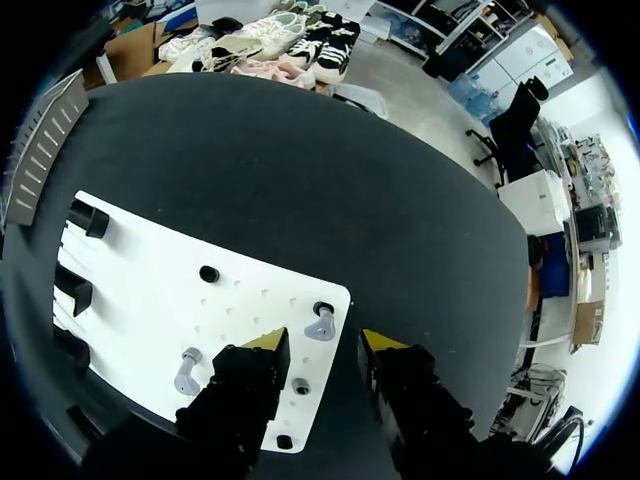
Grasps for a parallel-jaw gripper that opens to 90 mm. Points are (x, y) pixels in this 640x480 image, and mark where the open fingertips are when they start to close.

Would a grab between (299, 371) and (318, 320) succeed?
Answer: No

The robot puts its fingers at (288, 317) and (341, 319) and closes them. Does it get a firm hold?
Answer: Yes

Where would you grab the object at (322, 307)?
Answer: [[298, 300], [336, 335]]

